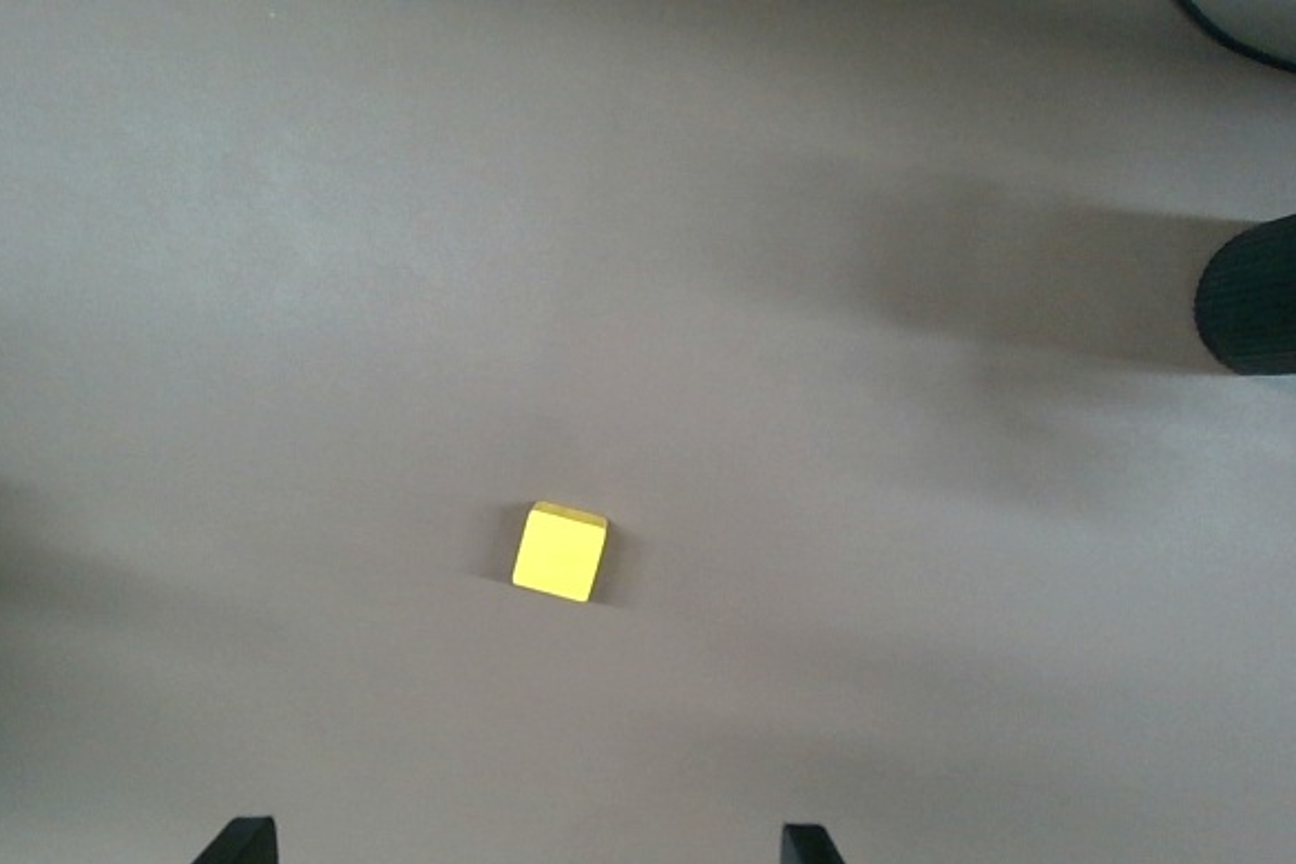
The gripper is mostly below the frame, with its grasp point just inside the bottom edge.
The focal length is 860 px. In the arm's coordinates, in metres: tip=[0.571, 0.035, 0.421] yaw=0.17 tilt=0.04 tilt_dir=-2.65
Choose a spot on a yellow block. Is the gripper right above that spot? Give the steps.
Yellow block: at (560, 551)
Spot straight below the gripper: (595, 550)
Error right in the picture ≈ -0.022 m
Error up in the picture ≈ 0.000 m
Picture right, in the arm's axes = (cos(yaw), sin(yaw)) = (cos(0.17), sin(0.17)) = (0.986, 0.169)
Picture up, in the arm's axes = (-sin(yaw), cos(yaw)) = (-0.169, 0.986)
Move = error right * picture right + error up * picture up = -0.022 * (0.986, 0.169) + 0.000 * (-0.169, 0.986) = (-0.022, -0.004) m
Goal = tip + move = (0.571, 0.035) + (-0.022, -0.004) = (0.549, 0.031) m
Distance to move = sqrt((-0.022)^2 + (-0.004)^2) = 0.022 m
Lined up (within 0.02 m)? 0.022 >= 0.02, so no
